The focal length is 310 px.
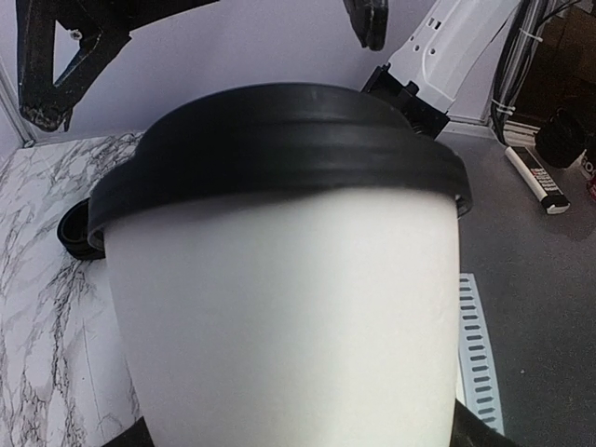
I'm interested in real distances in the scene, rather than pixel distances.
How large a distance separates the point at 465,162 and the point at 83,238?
0.523 metres

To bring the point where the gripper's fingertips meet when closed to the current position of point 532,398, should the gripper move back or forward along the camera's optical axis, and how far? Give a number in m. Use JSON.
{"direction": "forward", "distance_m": 0.131}

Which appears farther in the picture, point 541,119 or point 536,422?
point 541,119

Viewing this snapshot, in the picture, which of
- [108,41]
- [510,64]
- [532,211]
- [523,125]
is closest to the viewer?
[108,41]

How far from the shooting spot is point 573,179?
42.7 centimetres

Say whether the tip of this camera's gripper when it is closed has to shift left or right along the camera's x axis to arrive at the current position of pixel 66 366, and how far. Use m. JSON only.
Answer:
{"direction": "left", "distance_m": 0.241}

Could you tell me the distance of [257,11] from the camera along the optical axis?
391 millimetres

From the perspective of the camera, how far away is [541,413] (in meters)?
0.212

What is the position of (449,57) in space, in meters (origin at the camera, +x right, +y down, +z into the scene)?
(0.126, -0.150, 0.225)

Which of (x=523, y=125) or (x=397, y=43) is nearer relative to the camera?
(x=397, y=43)

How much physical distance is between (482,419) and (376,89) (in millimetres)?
328

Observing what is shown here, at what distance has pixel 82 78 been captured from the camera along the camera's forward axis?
0.278 feet

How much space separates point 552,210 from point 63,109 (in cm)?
53.4

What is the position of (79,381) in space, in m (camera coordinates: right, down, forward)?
(-0.219, 0.148, 0.228)

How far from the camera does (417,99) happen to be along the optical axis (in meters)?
0.248

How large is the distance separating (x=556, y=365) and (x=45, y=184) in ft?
2.474

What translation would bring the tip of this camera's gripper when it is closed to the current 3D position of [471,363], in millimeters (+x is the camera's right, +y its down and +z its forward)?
(159, 75, 160)

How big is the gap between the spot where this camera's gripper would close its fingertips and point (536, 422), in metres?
0.287

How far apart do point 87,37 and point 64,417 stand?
31.4 centimetres

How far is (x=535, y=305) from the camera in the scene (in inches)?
11.27

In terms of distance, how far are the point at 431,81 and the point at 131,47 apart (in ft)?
1.562

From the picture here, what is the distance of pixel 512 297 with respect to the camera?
0.295 m

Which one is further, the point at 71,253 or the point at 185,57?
the point at 185,57

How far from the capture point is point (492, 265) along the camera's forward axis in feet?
1.053

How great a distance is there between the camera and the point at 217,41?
0.427 metres

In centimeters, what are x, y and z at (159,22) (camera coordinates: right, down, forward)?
(-22.9, -32.8, 38.9)

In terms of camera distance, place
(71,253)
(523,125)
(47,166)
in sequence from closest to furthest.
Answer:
(71,253)
(47,166)
(523,125)
